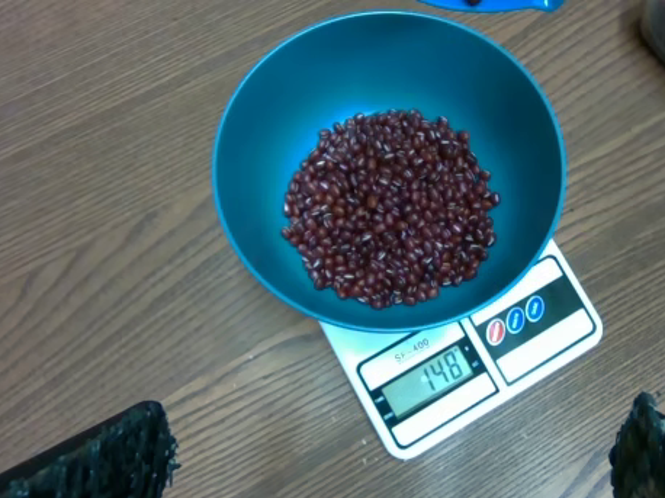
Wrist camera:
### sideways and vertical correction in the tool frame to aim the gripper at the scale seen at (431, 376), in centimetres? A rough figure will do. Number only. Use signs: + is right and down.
(2, 11)

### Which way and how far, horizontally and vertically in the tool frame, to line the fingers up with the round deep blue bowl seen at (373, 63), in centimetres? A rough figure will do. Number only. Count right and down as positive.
(-2, -6)

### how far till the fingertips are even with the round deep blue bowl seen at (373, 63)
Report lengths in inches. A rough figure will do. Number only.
9

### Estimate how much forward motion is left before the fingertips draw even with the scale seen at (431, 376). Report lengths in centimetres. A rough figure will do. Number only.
15

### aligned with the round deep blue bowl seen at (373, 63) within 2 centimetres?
No

